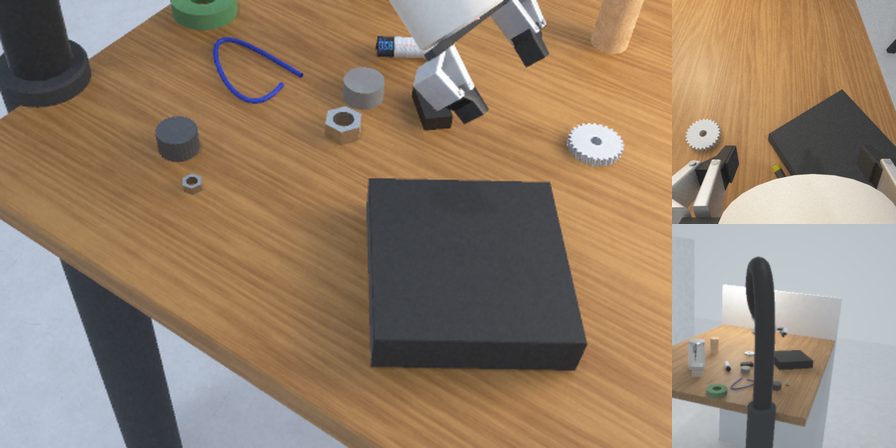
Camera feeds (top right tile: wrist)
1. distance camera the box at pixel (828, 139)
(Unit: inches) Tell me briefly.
From where the picture was taken, the box at pixel (828, 139) is about 9.3 inches away.
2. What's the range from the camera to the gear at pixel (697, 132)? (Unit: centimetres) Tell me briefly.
The camera is separated from the gear at pixel (697, 132) by 24.2 centimetres.
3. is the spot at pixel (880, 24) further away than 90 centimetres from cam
Yes.
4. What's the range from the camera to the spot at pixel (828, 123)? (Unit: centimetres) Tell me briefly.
The camera is separated from the spot at pixel (828, 123) by 24.9 centimetres.
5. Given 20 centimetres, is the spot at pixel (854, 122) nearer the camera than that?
No.
